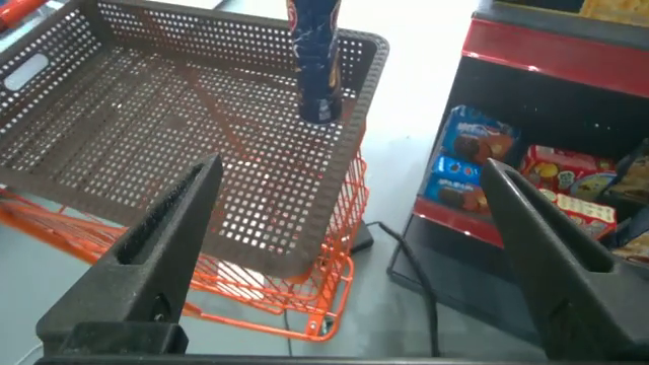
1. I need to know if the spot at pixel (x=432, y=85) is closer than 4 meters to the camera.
yes
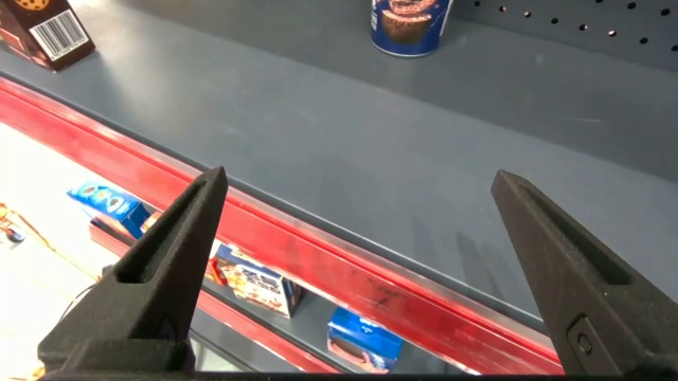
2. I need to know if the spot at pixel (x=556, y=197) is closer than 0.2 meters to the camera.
no
